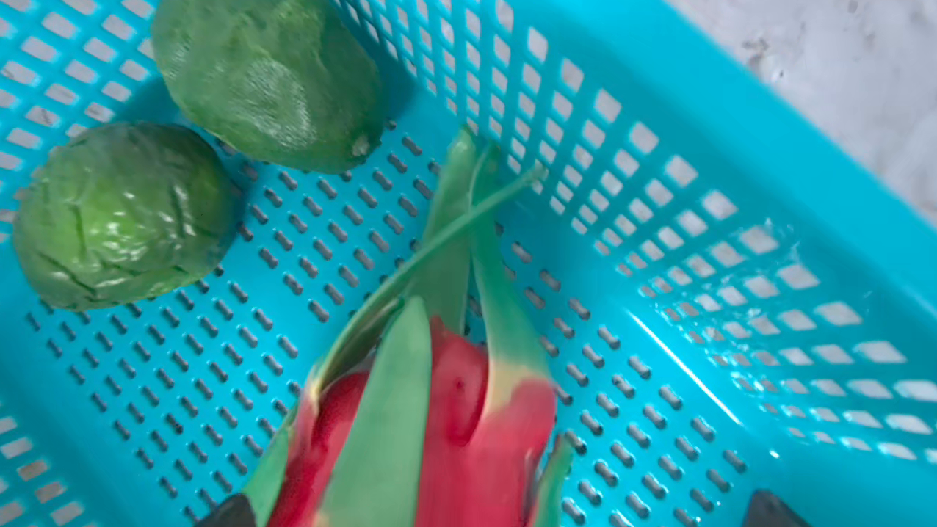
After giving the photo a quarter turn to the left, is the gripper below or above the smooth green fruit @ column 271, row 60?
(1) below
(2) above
(2)
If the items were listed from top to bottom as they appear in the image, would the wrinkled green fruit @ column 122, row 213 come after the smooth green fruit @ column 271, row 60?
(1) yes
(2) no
(1)
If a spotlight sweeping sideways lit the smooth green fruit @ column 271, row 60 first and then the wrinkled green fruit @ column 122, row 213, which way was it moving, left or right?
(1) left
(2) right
(1)
